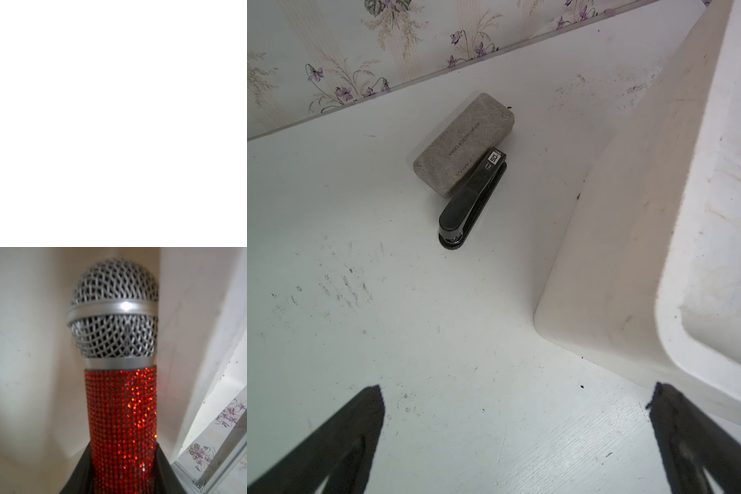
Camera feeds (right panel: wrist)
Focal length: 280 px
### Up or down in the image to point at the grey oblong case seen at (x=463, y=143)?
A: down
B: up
B: up

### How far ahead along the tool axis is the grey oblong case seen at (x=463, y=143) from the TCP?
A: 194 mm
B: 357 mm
B: 357 mm

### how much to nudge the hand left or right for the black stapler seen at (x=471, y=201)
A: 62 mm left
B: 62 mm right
A: 62 mm left

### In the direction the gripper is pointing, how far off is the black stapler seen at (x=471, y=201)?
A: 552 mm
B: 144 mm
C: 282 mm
C: 282 mm

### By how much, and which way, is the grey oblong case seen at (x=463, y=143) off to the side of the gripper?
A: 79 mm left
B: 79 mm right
A: 79 mm left

